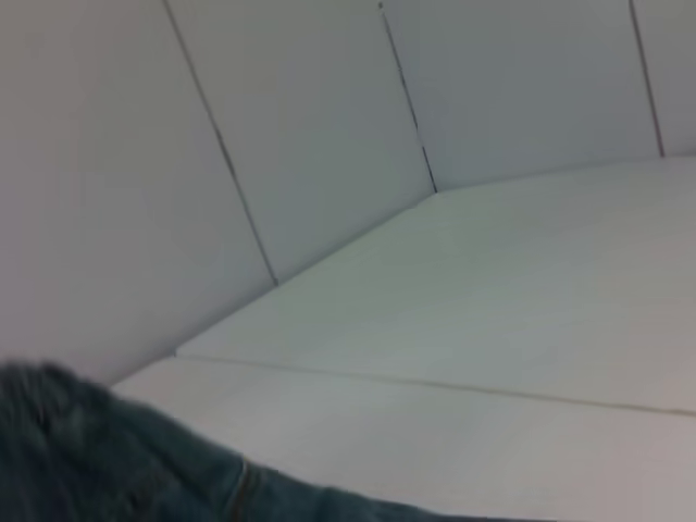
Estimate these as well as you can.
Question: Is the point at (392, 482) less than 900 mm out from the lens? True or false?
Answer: true

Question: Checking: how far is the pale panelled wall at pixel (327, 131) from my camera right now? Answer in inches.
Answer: 37.0 in

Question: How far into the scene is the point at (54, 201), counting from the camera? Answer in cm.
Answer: 68.6 cm

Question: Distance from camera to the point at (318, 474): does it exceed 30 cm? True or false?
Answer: true

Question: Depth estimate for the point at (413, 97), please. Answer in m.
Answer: 1.046 m

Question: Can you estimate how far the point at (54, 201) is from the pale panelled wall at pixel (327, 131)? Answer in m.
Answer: 0.393 m

